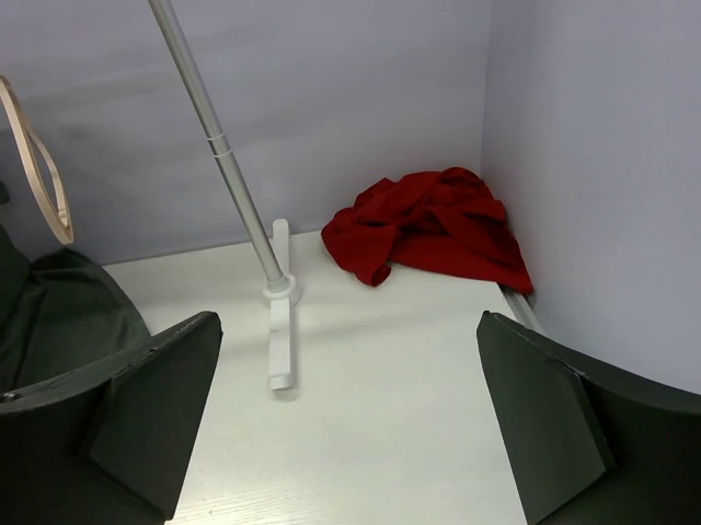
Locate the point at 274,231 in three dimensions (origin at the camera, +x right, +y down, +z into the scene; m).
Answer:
(-0.134, -0.055, 0.801)

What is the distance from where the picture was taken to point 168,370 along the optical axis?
0.109m

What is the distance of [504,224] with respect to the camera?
71.1 cm

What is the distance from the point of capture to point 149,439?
0.325 feet

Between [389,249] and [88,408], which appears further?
[389,249]

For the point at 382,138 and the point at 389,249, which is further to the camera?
the point at 382,138

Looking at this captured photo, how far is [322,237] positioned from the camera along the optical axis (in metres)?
0.751

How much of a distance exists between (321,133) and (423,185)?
19.7 cm

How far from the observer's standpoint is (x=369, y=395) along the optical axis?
1.736 feet

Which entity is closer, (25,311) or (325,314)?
(325,314)

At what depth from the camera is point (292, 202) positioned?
2.654 ft

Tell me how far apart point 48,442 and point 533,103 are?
0.619m

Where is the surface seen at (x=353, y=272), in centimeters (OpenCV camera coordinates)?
(1.1, 2.0, 70.9)

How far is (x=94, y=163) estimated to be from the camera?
72.0cm

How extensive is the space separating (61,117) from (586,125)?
0.737 m

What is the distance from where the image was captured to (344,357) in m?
0.579

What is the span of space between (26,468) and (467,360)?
1.767 ft
